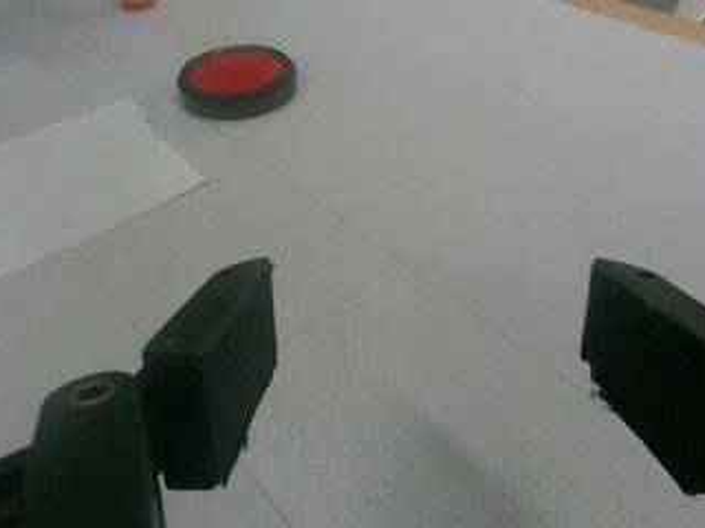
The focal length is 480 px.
Question: Let me know the depth of the surface at (375, 205).
Answer: About 218 mm from the camera.

Question: Seen from the camera, which is farther off, the surface at (419, 482) or the surface at (309, 375)?
Answer: The surface at (309, 375) is deeper.

Question: quick check: the surface at (342, 401) or the surface at (695, 102) closer to cam?
Answer: The surface at (342, 401) sits closer.

Question: The surface at (313, 443): less than 83 mm from camera?
Answer: No

Question: Camera-to-surface at (510, 434) range?
Answer: Maybe 143 mm.

Question: In the actual world, the surface at (695, 102) is how far from the surface at (313, 443)?
Answer: Best guess: 285 mm.

Question: How far are the surface at (510, 434) and the surface at (375, 205) from each other?
Answer: It comes to 115 mm.

